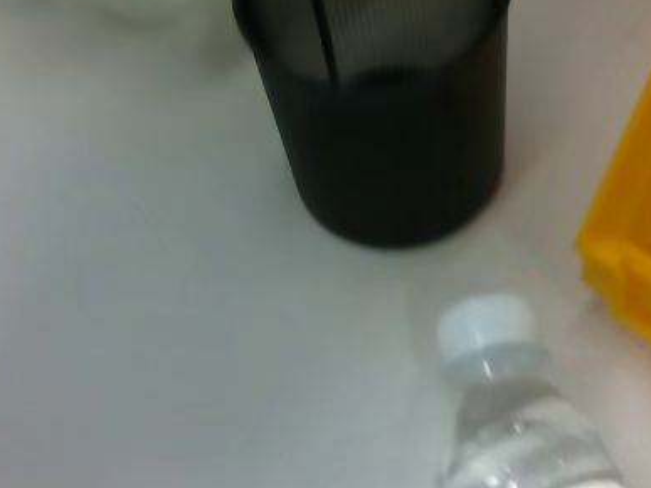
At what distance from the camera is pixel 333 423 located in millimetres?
340

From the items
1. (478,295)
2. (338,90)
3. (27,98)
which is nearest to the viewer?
(338,90)

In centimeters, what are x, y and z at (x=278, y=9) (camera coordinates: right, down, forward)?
(-1.5, -7.6, 33.1)

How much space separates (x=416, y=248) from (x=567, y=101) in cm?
8.5

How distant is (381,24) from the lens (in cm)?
36.7

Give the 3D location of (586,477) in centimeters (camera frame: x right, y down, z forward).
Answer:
(7.2, 6.4, 27.9)

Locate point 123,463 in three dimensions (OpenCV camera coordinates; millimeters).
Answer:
(-67, 74, 342)

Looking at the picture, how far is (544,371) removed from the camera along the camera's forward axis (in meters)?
0.316

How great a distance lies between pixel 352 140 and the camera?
311 millimetres

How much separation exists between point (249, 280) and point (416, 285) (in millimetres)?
61

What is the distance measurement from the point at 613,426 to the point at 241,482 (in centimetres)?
12.2

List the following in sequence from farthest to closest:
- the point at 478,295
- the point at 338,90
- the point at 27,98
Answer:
the point at 27,98 → the point at 478,295 → the point at 338,90

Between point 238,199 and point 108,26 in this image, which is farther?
point 108,26

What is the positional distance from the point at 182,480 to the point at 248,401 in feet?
0.110

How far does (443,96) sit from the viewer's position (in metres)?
0.297

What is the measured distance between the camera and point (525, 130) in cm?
38.6

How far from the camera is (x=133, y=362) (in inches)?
14.18

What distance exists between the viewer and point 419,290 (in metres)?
0.359

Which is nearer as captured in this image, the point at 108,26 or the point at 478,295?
the point at 478,295

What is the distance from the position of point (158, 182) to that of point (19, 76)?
3.47 inches

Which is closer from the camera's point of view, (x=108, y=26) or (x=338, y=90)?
(x=338, y=90)

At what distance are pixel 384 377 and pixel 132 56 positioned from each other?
183 millimetres

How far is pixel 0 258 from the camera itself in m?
0.389
